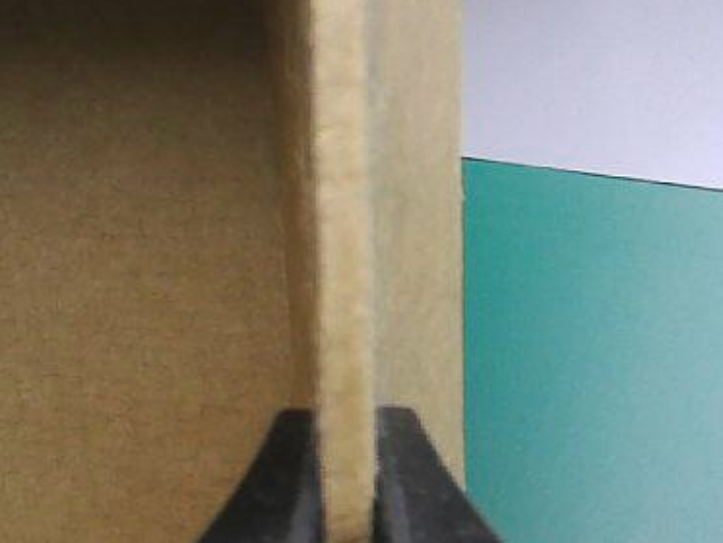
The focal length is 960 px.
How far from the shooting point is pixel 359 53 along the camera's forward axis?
0.096 m

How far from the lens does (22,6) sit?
0.708ft

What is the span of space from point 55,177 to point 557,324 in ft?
1.399

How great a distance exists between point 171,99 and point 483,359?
409 mm

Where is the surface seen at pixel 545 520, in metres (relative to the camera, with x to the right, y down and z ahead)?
(0.097, 0.131, 0.518)

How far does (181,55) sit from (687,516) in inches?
15.65

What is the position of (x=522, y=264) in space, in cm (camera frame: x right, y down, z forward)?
(10.6, -0.5, 63.4)

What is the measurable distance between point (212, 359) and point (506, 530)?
0.340 m

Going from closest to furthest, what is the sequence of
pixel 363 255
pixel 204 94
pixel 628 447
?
pixel 363 255 < pixel 204 94 < pixel 628 447

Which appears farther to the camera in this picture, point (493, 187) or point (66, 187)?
point (493, 187)

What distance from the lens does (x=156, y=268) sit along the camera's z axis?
22.0 centimetres

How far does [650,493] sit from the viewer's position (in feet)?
1.692

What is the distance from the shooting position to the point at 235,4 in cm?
20.5

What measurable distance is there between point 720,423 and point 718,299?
86 mm

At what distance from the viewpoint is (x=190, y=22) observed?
0.682ft

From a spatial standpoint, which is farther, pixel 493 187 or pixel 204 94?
pixel 493 187

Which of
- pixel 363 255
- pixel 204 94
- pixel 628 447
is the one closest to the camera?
pixel 363 255

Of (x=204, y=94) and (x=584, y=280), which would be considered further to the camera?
(x=584, y=280)

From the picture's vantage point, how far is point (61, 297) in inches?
8.91

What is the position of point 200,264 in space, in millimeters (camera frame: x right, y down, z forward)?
(-37, -2, 218)

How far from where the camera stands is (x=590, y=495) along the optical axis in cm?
52.2

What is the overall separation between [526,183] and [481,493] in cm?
24.0

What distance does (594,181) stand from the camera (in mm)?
668
